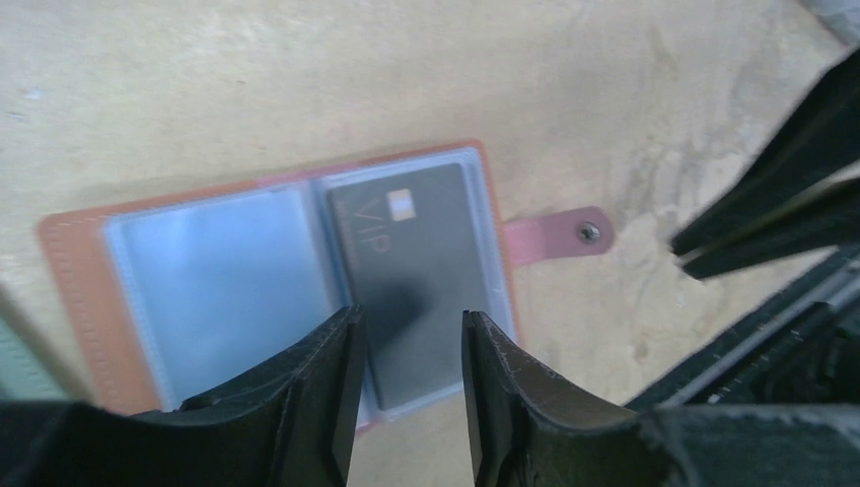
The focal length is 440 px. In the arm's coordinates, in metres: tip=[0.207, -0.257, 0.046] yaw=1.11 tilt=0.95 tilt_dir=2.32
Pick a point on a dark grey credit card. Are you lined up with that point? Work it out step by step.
Dark grey credit card: pixel (402, 213)
Spot straight below the gripper: (397, 313)
Gap right in the picture ~ 0.001 m
Gap up in the picture ~ 0.036 m
Picture right, in the arm's axes = (cos(yaw), sin(yaw)) = (cos(1.11), sin(1.11)) = (0.445, 0.896)
Picture up, in the arm's axes = (-sin(yaw), cos(yaw)) = (-0.896, 0.445)
Move = gap right * picture right + gap up * picture up = 0.001 * (0.445, 0.896) + 0.036 * (-0.896, 0.445) = (-0.032, 0.017) m
Goal = tip + move = (0.207, -0.257) + (-0.032, 0.017) = (0.175, -0.240) m
Distance to move = sqrt((-0.032)**2 + 0.017**2) = 0.036 m
Lined up (within 0.02 m)? 0.036 >= 0.02, so no
